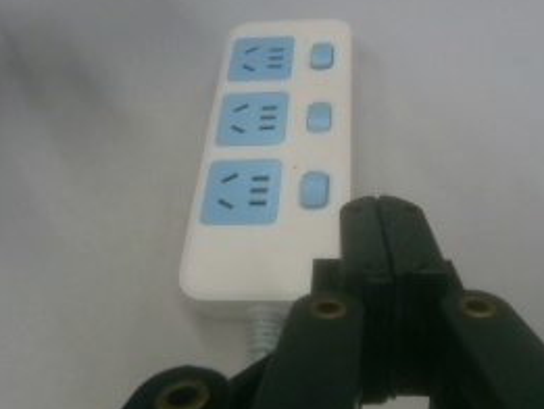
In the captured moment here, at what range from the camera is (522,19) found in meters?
0.27

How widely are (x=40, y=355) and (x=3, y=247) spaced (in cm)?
6.5

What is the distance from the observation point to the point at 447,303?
7.0 cm

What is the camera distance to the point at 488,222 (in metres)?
0.21

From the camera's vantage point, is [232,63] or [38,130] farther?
[38,130]

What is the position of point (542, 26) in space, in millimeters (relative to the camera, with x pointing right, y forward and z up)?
(170, 262, 112)

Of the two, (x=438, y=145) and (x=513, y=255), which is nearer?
(x=513, y=255)

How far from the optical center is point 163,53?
0.30 m

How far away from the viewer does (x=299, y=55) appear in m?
0.24

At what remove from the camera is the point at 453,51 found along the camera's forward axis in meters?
0.26

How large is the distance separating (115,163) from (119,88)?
5.7cm

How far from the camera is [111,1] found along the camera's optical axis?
0.34 metres

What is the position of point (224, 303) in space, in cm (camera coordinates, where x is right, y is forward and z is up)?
(-1.9, 18.8, -4.0)

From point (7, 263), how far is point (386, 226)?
0.710 feet

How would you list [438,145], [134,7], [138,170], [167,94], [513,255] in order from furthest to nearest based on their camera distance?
[134,7]
[167,94]
[138,170]
[438,145]
[513,255]

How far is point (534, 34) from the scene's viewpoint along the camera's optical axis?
260mm

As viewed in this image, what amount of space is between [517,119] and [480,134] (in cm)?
2.4

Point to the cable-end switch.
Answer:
(313, 190)
